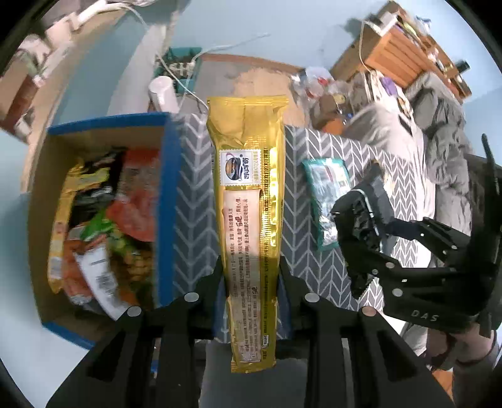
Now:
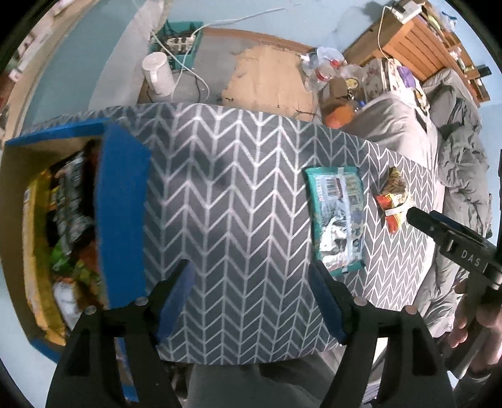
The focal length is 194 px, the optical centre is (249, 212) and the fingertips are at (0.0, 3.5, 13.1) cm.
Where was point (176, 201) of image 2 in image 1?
[204, 187]
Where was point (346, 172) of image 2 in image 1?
[334, 163]
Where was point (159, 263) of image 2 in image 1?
[186, 238]
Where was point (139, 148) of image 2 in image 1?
[178, 142]
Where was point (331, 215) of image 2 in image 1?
[324, 194]
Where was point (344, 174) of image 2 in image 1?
[332, 164]
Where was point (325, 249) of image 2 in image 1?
[323, 221]
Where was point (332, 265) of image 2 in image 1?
[331, 236]
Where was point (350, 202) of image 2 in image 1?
[340, 185]
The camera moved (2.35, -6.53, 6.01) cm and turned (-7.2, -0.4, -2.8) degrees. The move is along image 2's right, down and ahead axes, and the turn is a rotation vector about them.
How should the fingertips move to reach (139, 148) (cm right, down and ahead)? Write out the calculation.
Match in image 1: (178, 142)
Lens distortion: too large to triangulate
Depth by eye ≈ 17.4 cm
Right of the camera ≈ -11.8 cm
Down from the camera ≈ -6.8 cm
Offset = (right, down, depth) - fingertips = (-11.8, -6.8, 17.4) - (0.0, 3.5, 13.1) = (-11.8, -10.3, 4.3) cm
Between the fingers? no
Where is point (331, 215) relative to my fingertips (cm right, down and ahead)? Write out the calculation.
Match in image 1: (324, 194)
Lens distortion: small
With the camera's turn undone = (324, 194) rotated by (7.2, 0.4, 2.8) degrees = (328, 173)
Disparity in y = 173 - 215 = -42 px
Pixels from centre = 173 - 212 = -39 px
Depth = (focal length · move down - pixels from centre · move ahead) / disparity = (194 · (-6.53) - (-39) · 6.01) / (-42) = (-1266.82 - (-234.39)) / (-42) = -1032.43 / (-42) = 24.6 cm
Right of the camera ≈ 11.0 cm
Down from the camera ≈ 0.4 cm
Offset = (right, down, depth) - fingertips = (11.0, 0.4, 24.6) - (0.0, 3.5, 13.1) = (11.0, -3.1, 11.5) cm
Between the fingers? no
